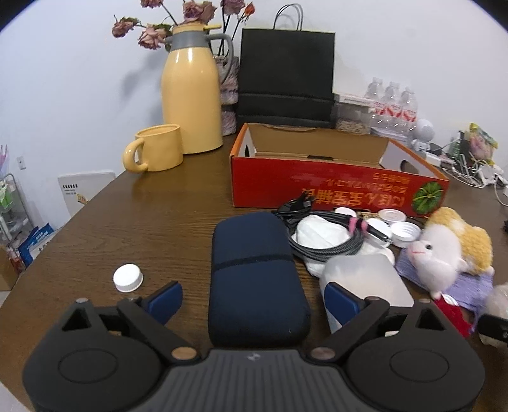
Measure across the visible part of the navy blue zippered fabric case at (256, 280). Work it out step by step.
Physical size: about 7.0 cm
Edge pixels: (210, 280), (299, 280)
Apparent size = 299 - 210 = 89 px
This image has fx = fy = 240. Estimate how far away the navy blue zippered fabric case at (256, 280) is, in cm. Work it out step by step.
Distance = focal length * physical size / apparent size = 240 * 7.0 / 89 = 18.9 cm
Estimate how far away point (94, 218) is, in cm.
29.7
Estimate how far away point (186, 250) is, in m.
0.24
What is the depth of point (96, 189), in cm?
91.4
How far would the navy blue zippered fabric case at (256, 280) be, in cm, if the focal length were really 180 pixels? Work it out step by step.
Distance = focal length * physical size / apparent size = 180 * 7.0 / 89 = 14.2 cm
